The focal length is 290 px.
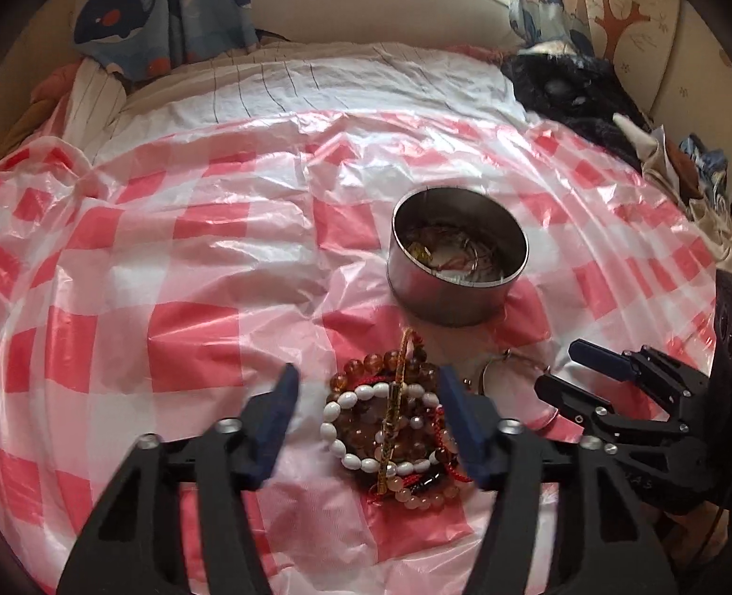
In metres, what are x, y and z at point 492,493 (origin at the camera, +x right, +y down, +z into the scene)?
(0.073, 0.113, 0.128)

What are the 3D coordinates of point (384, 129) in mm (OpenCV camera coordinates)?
(24, -219, 335)

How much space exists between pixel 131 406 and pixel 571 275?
0.346m

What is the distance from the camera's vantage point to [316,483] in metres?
0.121

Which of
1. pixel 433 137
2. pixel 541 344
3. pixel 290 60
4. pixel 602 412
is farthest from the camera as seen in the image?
pixel 290 60

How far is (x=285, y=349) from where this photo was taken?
0.159 m

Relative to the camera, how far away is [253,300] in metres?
0.172

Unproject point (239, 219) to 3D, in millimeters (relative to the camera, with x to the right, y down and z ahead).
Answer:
(-92, -57, 193)

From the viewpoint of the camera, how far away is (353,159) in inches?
11.28

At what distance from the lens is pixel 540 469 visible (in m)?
0.055

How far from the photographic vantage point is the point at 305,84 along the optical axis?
46.0 centimetres

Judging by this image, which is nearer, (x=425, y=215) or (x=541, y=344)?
(x=541, y=344)

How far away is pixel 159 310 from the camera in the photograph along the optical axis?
0.141m

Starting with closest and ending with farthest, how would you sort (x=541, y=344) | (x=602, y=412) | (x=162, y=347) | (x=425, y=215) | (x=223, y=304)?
(x=602, y=412)
(x=162, y=347)
(x=223, y=304)
(x=541, y=344)
(x=425, y=215)

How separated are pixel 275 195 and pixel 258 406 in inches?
7.40

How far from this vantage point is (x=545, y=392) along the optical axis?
14.3cm

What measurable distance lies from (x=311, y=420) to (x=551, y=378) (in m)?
0.137

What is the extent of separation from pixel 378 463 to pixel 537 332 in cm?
15.0

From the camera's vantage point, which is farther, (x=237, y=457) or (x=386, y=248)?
(x=386, y=248)

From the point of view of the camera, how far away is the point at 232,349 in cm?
14.6

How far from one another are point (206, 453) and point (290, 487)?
71 millimetres

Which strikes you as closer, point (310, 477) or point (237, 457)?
point (237, 457)

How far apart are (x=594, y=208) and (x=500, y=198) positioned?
0.174 m
